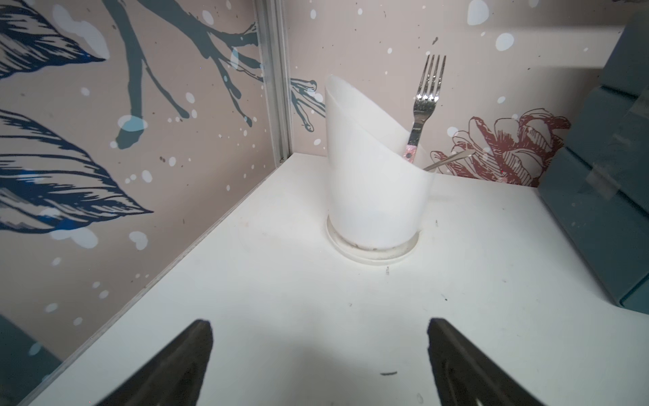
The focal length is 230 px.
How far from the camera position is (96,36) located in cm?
22.9

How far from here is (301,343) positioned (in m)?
0.20

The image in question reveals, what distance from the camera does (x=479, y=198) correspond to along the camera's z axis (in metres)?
0.37

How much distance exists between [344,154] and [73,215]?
28.2 centimetres

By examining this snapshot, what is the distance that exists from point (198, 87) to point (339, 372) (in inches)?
15.23

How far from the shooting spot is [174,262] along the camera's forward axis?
0.34 meters

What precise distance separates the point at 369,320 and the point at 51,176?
0.33m

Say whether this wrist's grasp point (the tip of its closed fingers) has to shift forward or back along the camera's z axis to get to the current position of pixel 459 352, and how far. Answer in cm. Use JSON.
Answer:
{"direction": "back", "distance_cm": 2.1}

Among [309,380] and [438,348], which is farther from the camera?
[309,380]

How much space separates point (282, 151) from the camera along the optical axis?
1.799 ft

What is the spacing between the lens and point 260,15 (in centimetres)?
41.1

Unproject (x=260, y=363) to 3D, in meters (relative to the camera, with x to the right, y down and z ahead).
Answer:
(-0.050, 0.129, 0.190)

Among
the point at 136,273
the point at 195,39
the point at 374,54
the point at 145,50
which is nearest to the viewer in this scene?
the point at 145,50

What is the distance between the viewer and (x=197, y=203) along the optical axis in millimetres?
372

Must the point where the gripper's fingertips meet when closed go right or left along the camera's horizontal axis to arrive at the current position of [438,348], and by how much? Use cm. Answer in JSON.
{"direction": "right", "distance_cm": 4.5}

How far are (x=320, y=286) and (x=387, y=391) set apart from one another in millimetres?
102

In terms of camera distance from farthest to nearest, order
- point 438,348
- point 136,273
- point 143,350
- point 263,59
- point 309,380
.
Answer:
point 263,59 > point 136,273 > point 143,350 > point 309,380 > point 438,348

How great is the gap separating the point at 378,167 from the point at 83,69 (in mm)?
300

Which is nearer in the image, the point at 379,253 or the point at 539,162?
the point at 379,253

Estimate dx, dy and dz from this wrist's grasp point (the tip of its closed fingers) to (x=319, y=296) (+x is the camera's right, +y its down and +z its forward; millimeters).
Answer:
(-1, 45, 142)

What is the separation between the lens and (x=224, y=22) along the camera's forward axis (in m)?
0.37

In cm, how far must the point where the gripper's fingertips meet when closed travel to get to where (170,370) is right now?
5.3

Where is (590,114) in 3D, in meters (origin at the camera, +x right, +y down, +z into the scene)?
(0.342, -0.099, 0.287)

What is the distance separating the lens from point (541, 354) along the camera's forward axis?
191mm

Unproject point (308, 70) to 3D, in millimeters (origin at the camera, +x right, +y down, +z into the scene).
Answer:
(-25, -244, 465)

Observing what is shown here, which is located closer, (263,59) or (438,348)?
(438,348)

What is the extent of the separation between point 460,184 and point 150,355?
0.47m
